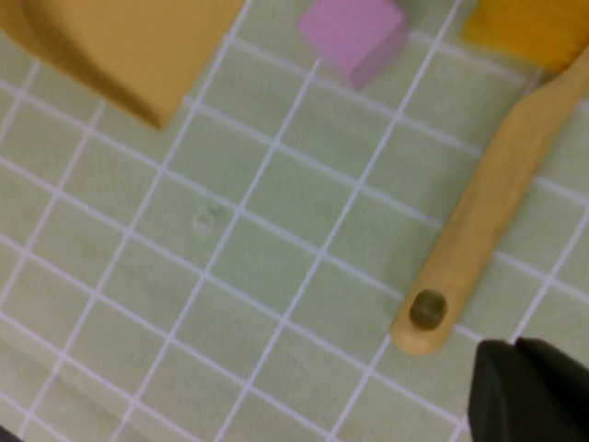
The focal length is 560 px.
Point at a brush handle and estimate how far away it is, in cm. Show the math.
Pixel: (428, 318)
Opposite edges: (406, 351), (561, 74)
Size in pixels = √((561 - 406)² + (351 - 74)²) = 317 px
Real size ≈ 14.7 cm
Distance from the camera = focal length · real size / size in pixels = 560 · 14.7 / 317 = 26.0 cm
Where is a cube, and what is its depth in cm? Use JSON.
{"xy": [352, 34], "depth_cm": 27.4}
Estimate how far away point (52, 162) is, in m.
0.30
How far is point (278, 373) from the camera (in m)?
0.28
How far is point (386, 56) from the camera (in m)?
0.28
